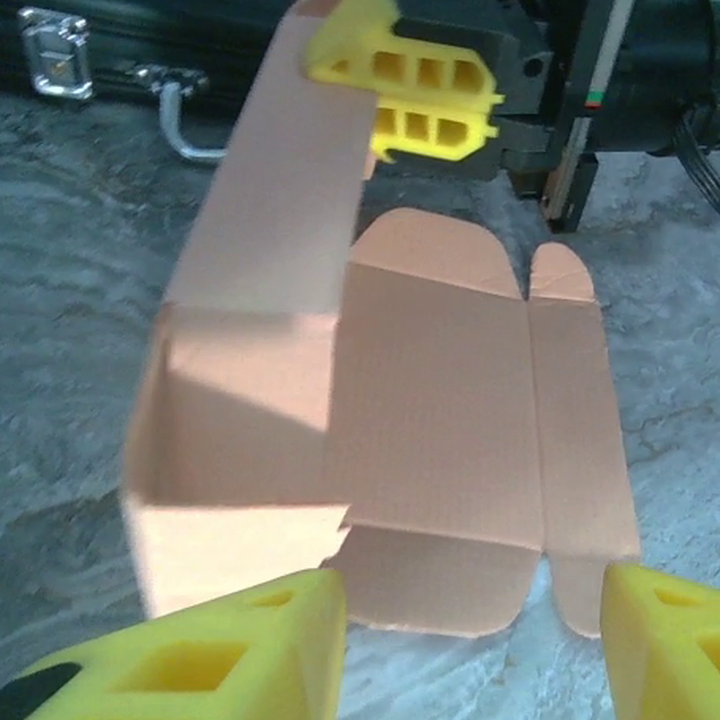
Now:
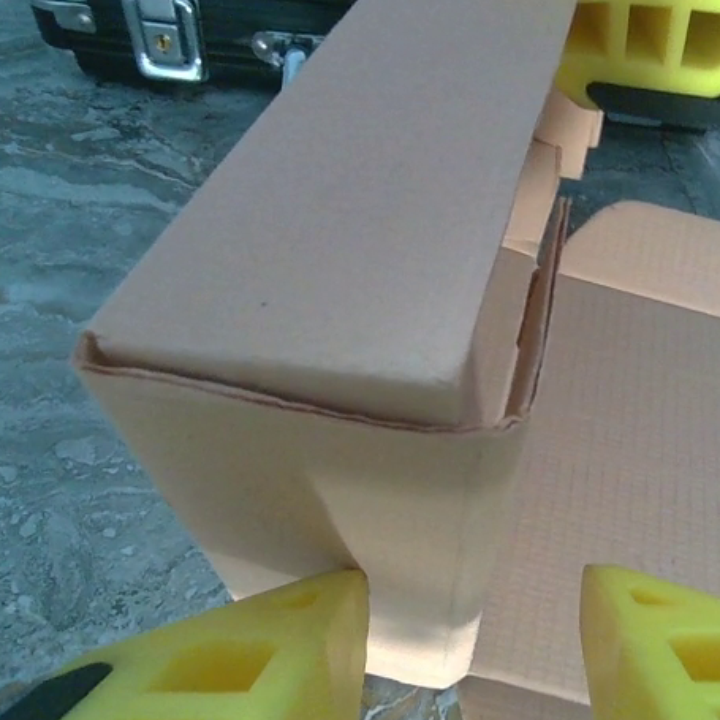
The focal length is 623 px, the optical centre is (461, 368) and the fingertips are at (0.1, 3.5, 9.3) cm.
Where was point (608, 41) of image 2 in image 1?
[396, 128]
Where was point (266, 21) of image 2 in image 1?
[146, 56]
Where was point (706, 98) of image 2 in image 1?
[452, 161]
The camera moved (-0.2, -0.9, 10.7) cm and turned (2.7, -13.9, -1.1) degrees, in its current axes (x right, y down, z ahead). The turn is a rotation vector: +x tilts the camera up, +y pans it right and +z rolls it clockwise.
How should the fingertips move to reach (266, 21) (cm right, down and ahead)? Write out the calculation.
Match in image 1: (146, 56)
Lens distortion: small
With the camera's turn undone = (146, 56) rotated by (-2.7, 13.9, 1.1) degrees = (327, 112)
Disparity in y = 112 - 21 = 91 px
Pixels from centre = 112 - 368 = -256 px
Depth = (focal length * move down - pixels from centre * move ahead) / disparity = (623 * (-0.9) - (-256) * 10.7) / 91 = (-560.7 - (-2739.2)) / 91 = 2178.5 / 91 = 23.9 cm
Right of the camera ≈ -7.6 cm
Down from the camera ≈ -13.4 cm
Offset = (right, down, depth) - fingertips = (-7.6, -13.4, 23.9) - (0.1, 3.5, 9.3) = (-7.7, -16.9, 14.6) cm
Would closing now pinch that exact spot? no
